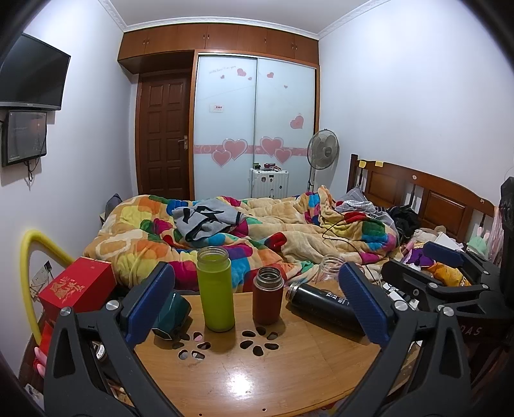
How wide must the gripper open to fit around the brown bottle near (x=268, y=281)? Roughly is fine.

0.06 m

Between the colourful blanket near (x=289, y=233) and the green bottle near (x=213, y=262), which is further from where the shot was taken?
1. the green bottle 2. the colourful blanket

2.

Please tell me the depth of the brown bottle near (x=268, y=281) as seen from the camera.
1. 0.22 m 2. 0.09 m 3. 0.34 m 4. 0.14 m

3.

